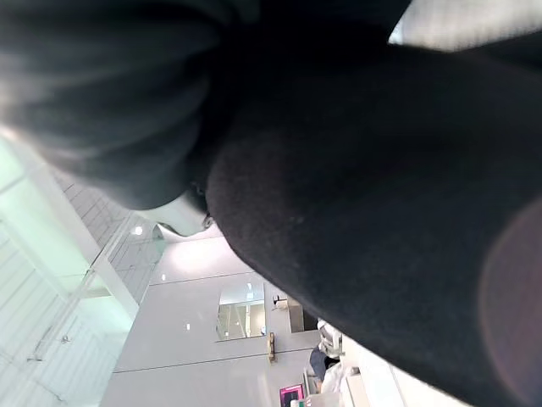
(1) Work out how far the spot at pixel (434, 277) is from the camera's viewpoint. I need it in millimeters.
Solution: 66 mm
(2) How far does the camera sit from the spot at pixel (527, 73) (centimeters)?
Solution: 7.8 cm
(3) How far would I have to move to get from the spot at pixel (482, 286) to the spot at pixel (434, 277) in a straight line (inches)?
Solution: 0.4 in
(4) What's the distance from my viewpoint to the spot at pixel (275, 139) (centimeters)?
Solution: 8.3 cm
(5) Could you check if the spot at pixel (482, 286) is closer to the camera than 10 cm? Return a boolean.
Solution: true
